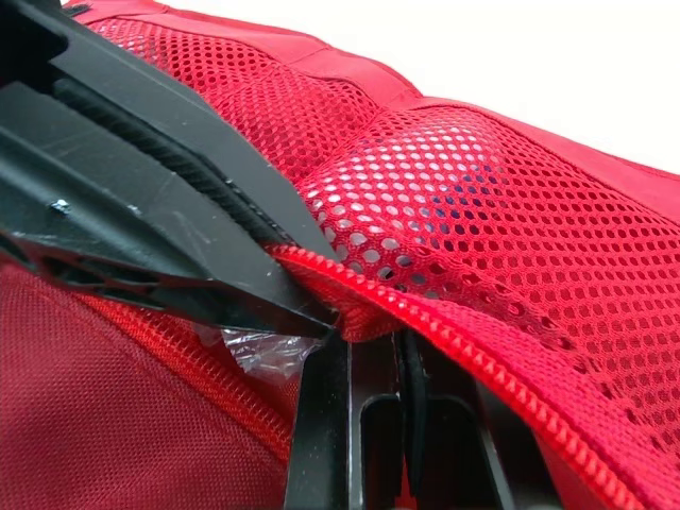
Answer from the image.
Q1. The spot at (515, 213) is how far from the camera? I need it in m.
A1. I'd say 0.109 metres.

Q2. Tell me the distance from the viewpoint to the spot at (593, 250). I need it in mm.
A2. I'd say 111 millimetres.

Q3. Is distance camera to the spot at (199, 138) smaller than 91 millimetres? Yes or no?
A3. Yes.

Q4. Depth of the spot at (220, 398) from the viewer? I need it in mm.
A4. About 91 millimetres from the camera.

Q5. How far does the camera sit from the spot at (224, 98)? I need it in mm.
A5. The depth is 134 millimetres.

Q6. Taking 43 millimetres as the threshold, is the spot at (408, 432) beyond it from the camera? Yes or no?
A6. Yes.

